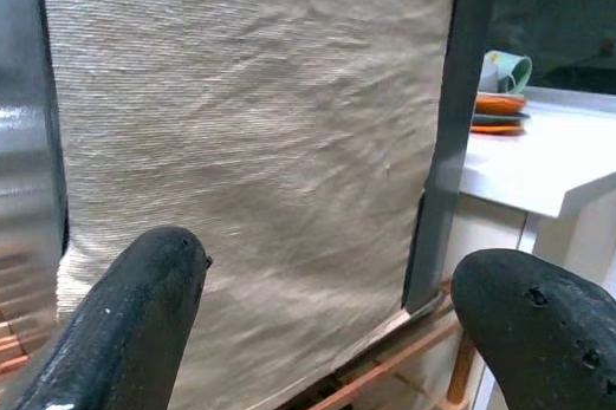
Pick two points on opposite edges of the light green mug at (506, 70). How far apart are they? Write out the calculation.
True span ~ 7.1 cm
Opposite edges: (504, 92), (509, 54)
Apparent span = sqrt((509 - 504)**2 + (92 - 54)**2) = 38 px
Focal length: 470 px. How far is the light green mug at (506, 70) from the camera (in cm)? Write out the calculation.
Depth = focal length * true span / apparent span = 470 * 7.1 / 38 = 87.8 cm
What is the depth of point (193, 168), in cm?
26.2
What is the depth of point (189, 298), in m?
0.094
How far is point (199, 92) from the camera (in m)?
0.252
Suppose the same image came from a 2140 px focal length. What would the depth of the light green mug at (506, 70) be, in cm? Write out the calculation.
Depth = focal length * true span / apparent span = 2140 * 7.1 / 38 = 399.8 cm
